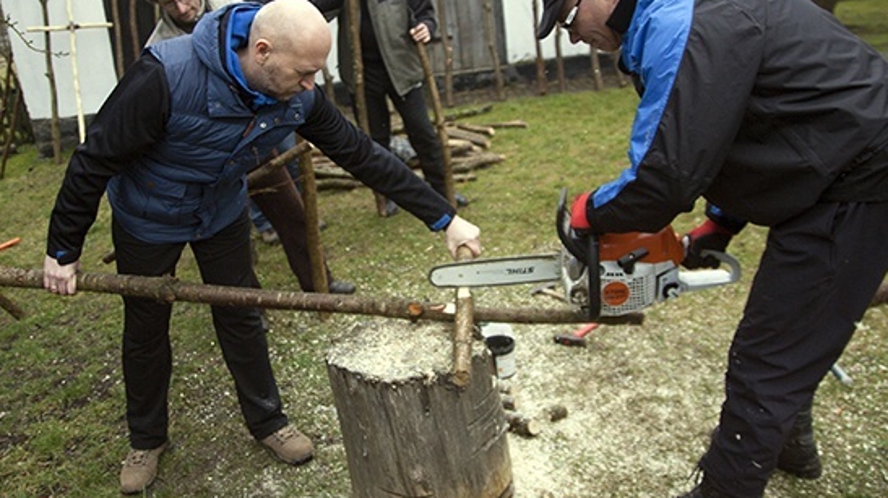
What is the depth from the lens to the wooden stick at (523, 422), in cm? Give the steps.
Edges: (504, 412), (541, 431)
True size across the line of sight ≈ 20.0 cm
Size in pixels = √((541 − 504)² + (431 − 412)²) = 42 px
Focal length ≈ 690 px
Depth = focal length × true size ÷ size in pixels = 690 × 20.0 ÷ 42 = 328.6 cm
